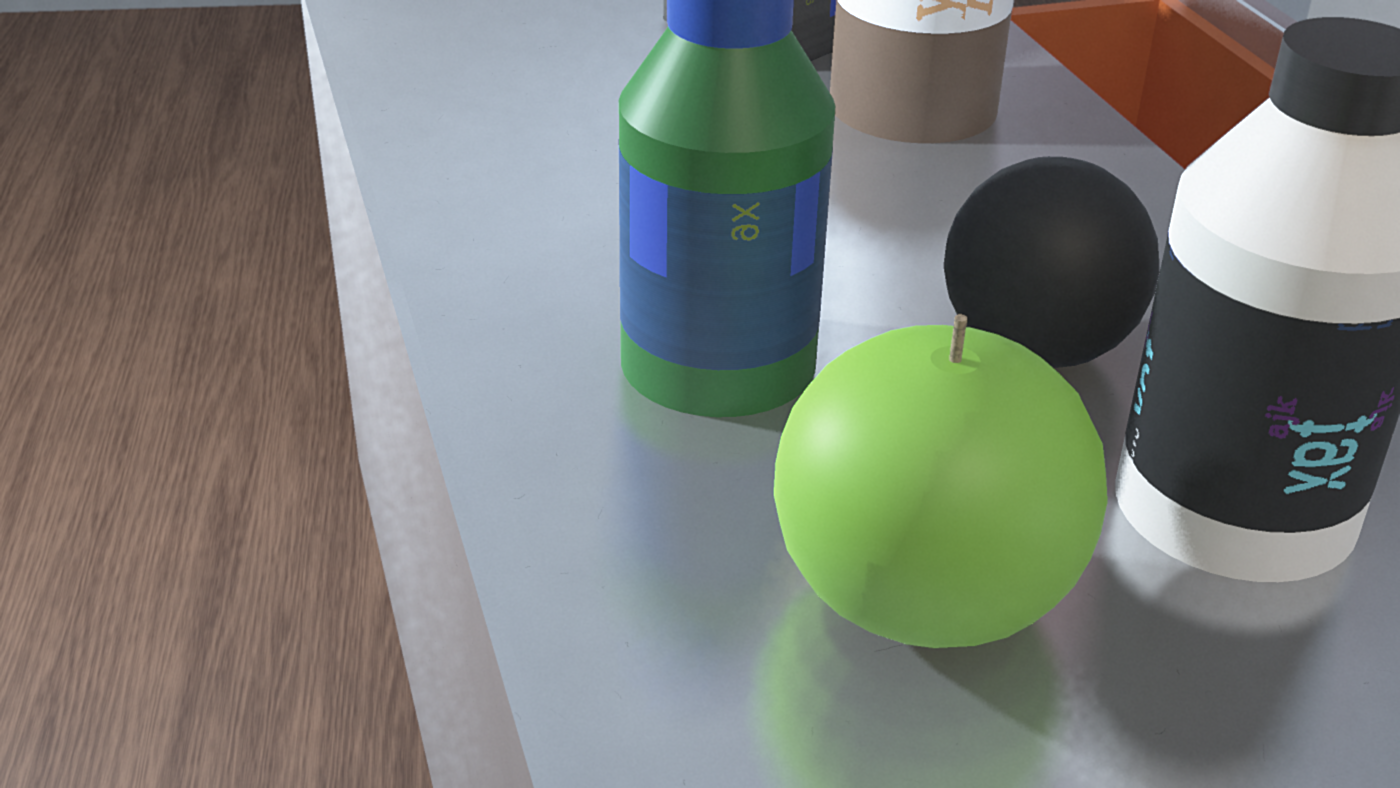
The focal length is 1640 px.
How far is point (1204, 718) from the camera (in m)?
0.344
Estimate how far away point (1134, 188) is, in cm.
53.7
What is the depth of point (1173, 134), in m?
0.777
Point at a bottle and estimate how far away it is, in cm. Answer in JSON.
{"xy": [1277, 322], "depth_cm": 34.2}
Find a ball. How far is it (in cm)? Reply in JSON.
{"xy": [1053, 259], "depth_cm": 41.3}
